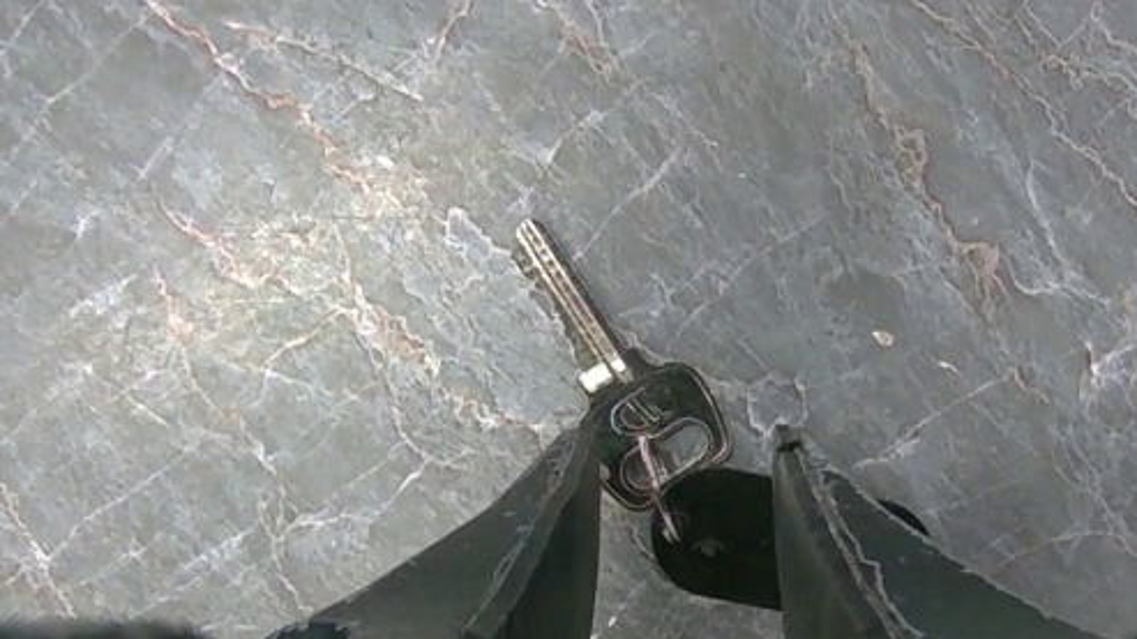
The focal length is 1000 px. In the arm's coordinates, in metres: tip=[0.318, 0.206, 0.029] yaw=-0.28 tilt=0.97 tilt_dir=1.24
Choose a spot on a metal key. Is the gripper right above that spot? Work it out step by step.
Metal key: pixel (649, 395)
Where the gripper would land: (679, 444)
Offset right in the picture ≈ -0.006 m
Offset up in the picture ≈ 0.009 m
Picture right, in the arm's axes = (cos(yaw), sin(yaw)) = (cos(-0.28), sin(-0.28)) = (0.961, -0.276)
Picture up, in the arm's axes = (-sin(yaw), cos(yaw)) = (0.276, 0.961)
Move = offset right * picture right + offset up * picture up = -0.006 * (0.961, -0.276) + 0.009 * (0.276, 0.961) = (-0.003, 0.010) m
Target = tip + move = (0.318, 0.206) + (-0.003, 0.010) = (0.315, 0.216) m
Distance to move = sqrt((-0.003)^2 + 0.010^2) = 0.010 m
Lined up (within 0.02 m)? 0.010 < 0.02, so yes
